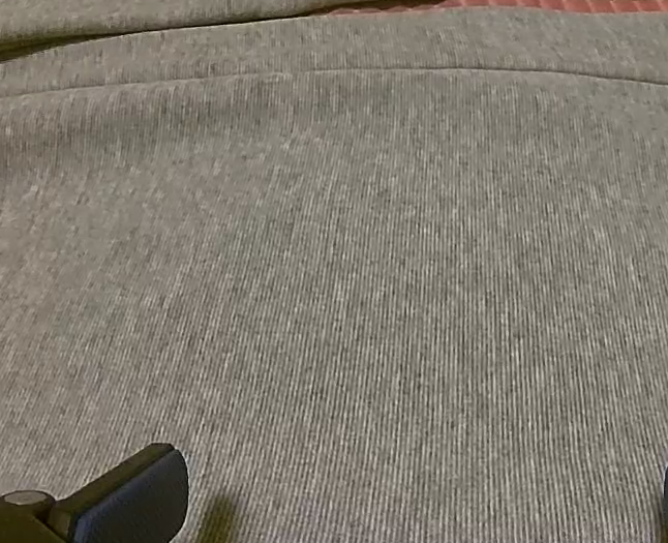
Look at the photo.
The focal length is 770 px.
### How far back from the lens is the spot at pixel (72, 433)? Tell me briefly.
Looks like 7 inches.

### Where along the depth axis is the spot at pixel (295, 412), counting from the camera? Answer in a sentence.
It's 7 inches away.

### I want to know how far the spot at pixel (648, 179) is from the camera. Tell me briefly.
Estimated at 9 inches.

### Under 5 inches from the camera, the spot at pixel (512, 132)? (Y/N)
N

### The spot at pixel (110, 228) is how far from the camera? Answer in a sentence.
Its depth is about 10 inches.

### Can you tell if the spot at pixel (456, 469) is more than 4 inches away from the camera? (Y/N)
Y

